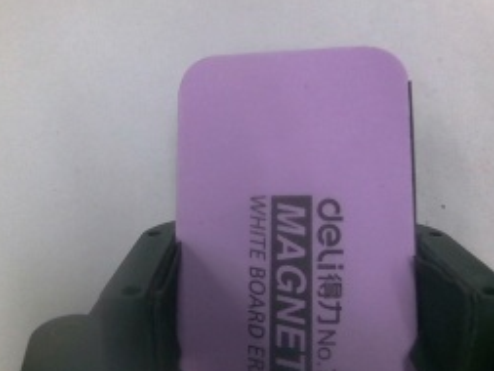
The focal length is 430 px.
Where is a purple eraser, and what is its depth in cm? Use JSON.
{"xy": [295, 299], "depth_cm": 7.6}
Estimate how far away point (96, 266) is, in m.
0.126
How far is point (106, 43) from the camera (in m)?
0.141
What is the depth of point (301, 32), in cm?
13.6
